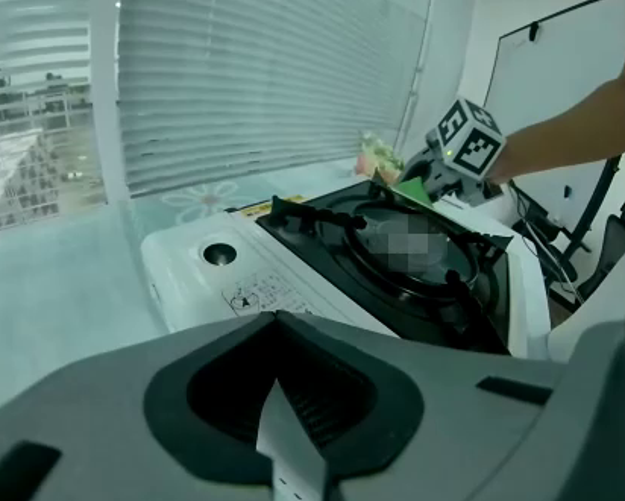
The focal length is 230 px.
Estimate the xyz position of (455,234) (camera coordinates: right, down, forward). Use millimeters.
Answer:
(157, -12, 241)

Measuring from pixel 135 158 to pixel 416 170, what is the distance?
1.554 ft

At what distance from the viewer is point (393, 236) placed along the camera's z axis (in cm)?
23.1

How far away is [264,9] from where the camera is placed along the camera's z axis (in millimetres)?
265

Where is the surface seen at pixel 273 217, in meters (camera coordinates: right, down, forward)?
(-0.033, -0.028, 0.196)

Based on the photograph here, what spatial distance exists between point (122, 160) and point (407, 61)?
996 mm

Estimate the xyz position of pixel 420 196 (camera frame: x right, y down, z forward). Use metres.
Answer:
(0.166, -0.076, 0.335)

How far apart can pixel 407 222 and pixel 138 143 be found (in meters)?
0.407

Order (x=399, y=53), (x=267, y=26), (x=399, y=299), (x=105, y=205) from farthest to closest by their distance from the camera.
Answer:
1. (x=399, y=53)
2. (x=267, y=26)
3. (x=105, y=205)
4. (x=399, y=299)

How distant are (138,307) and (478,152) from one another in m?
0.423

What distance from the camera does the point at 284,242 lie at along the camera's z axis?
0.182 metres

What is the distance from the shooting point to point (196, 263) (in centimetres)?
13.9

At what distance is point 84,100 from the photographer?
16.6cm

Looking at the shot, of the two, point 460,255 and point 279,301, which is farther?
point 460,255

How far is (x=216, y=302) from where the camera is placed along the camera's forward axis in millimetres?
123

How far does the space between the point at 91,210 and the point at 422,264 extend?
0.429m

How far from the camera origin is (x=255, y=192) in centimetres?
40.5

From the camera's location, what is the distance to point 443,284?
6.77 inches

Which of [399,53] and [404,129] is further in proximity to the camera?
[404,129]

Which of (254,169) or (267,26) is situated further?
(254,169)

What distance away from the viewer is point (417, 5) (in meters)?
0.542

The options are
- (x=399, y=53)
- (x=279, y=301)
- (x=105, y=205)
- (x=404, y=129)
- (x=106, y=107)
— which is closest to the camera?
(x=279, y=301)

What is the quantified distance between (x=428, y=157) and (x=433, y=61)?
39.20 inches
